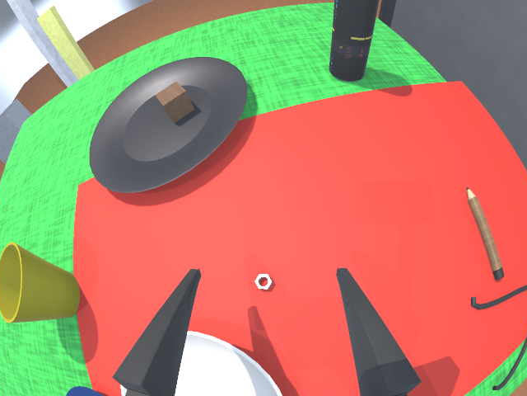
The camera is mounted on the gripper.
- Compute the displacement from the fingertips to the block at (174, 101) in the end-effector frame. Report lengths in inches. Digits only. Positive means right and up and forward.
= -4.7, +4.0, +6.9
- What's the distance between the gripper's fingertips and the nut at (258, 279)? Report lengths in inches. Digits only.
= 2.2
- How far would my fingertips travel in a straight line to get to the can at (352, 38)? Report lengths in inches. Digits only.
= 10.7
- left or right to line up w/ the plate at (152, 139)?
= left
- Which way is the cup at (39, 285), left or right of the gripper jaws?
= left
